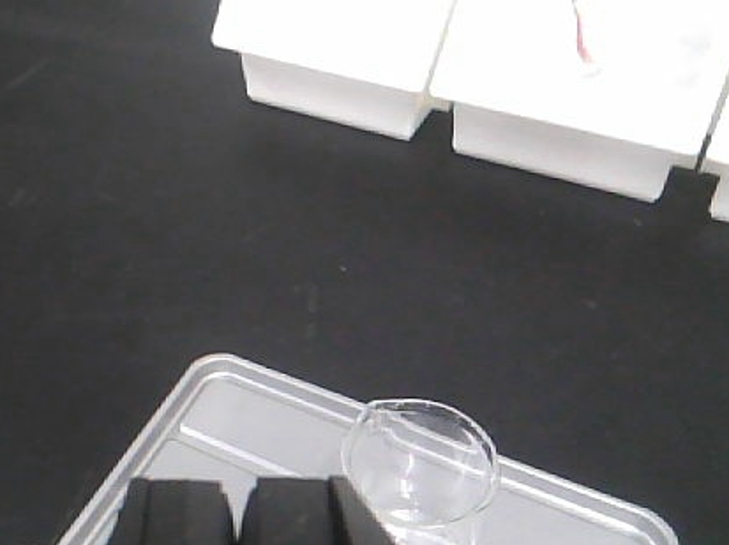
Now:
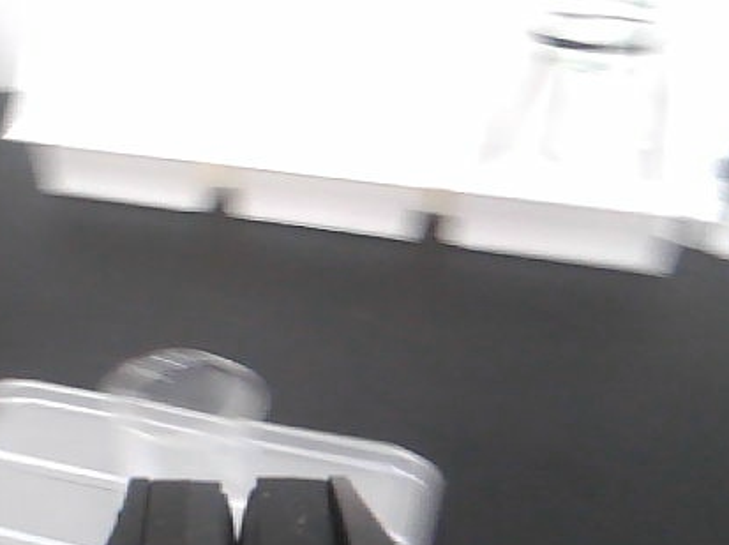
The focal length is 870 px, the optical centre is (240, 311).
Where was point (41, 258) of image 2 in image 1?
[243, 190]
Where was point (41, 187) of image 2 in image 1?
[239, 91]
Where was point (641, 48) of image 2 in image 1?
out of view
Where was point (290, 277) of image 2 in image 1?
[515, 245]
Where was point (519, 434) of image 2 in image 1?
out of view
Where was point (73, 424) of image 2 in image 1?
[285, 417]
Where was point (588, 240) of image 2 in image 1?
out of view
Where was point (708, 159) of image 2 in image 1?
out of view
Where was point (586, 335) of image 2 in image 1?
out of view
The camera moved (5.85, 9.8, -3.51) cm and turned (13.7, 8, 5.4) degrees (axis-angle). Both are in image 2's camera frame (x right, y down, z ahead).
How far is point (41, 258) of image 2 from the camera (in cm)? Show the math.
Match in image 1: (243, 190)
Lens distortion: small
Without the rotation = (243, 190) rotated by (-13.7, -8, -5.4) degrees = (119, 405)
Shift in y = 405 - 258 = 147 px
Pixels from centre = 405 - 311 = 94 px
Depth = (focal length × move down - pixels from centre × move ahead) / shift = (870 × 9.8 - 94 × (-3.51)) / 147 = (8526 - (-329.94)) / 147 = 8855.94 / 147 = 60.2 cm
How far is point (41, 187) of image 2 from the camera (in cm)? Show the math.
Match in image 1: (239, 91)
Lens distortion: small
Without the rotation = (239, 91) rotated by (-13.7, -8, -5.4) degrees = (108, 309)
Shift in y = 309 - 187 = 122 px
Pixels from centre = 309 - 311 = -2 px
Depth = (focal length × move down - pixels from centre × move ahead) / shift = (870 × 9.8 - (-2) × (-3.51)) / 122 = (8526 - 7.02) / 122 = 8518.98 / 122 = 69.8 cm
